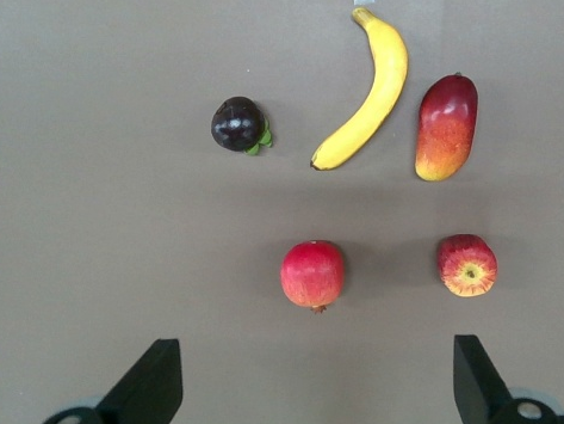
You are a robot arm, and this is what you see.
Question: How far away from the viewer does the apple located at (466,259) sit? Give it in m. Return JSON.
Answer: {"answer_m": 0.519}

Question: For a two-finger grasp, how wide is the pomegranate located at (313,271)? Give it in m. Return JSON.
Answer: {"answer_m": 0.074}

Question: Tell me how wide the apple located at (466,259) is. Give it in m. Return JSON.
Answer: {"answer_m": 0.065}

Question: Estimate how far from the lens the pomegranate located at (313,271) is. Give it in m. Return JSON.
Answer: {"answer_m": 0.529}

